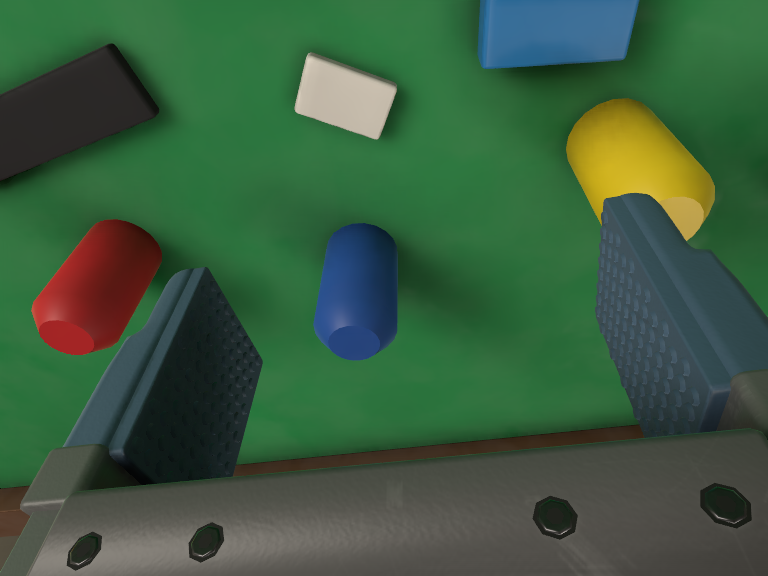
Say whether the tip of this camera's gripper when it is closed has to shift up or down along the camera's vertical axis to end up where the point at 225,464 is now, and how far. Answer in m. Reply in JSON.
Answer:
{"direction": "down", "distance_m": 0.041}

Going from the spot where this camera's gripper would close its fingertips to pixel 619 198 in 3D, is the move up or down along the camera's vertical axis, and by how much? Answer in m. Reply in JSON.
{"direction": "up", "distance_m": 0.020}

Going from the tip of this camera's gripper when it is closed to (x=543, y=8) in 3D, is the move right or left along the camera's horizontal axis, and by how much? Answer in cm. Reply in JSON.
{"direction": "right", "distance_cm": 5.2}

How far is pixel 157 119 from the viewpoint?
234mm

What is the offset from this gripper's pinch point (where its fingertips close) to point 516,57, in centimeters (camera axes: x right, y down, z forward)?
(4.5, -9.1, 6.5)

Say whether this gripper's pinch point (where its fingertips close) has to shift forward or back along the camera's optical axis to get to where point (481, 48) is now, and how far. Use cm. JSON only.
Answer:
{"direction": "forward", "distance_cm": 6.6}

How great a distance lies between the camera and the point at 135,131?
0.238 meters

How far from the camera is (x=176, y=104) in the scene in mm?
229

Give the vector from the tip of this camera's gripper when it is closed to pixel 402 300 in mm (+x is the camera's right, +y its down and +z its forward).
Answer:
(5, 7, 176)

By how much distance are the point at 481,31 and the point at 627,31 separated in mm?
54

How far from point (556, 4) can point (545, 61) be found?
2.0cm

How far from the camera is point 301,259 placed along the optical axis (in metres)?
0.287

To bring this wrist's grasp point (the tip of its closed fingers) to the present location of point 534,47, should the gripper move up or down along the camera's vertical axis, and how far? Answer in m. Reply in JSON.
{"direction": "up", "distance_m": 0.093}

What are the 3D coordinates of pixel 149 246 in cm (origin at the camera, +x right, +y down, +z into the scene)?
(-12.7, -2.3, 27.5)

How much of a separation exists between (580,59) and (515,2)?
0.114ft

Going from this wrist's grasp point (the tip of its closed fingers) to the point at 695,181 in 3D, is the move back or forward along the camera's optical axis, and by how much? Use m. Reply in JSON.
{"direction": "forward", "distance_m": 0.048}

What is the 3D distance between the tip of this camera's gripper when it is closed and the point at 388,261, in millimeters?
126

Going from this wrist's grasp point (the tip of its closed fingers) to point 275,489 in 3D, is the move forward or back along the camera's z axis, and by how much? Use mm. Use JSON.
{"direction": "back", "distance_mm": 63}

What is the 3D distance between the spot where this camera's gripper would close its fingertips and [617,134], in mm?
130

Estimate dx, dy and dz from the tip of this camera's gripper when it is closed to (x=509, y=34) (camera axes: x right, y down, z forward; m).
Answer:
(0.041, -0.097, 0.060)
